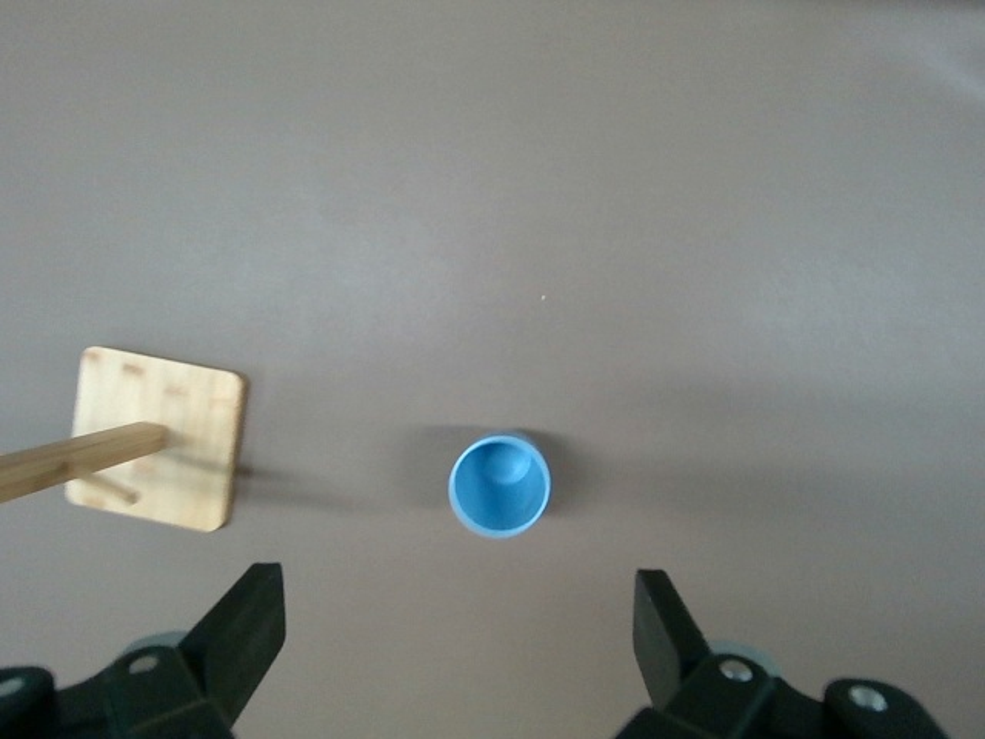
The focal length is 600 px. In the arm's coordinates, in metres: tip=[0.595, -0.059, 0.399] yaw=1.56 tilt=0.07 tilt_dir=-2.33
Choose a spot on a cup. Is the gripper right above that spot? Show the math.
Cup: at (500, 476)
Spot straight below the gripper: (507, 435)
Error right in the picture ≈ -0.009 m
Error up in the picture ≈ -0.049 m
Picture right, in the arm's axes = (cos(yaw), sin(yaw)) = (cos(1.56), sin(1.56)) = (0.011, 1.000)
Picture up, in the arm's axes = (-sin(yaw), cos(yaw)) = (-1.000, 0.011)
Move = error right × picture right + error up × picture up = -0.009 × (0.011, 1.000) + (-0.049) × (-1.000, 0.011) = (0.049, -0.010) m
New position = tip + move = (0.595, -0.059) + (0.049, -0.010) = (0.644, -0.069) m
Length of the move = √(0.049² + (-0.010)²) = 0.050 m
Lined up (within 0.02 m)? 0.050 ≥ 0.02, so no
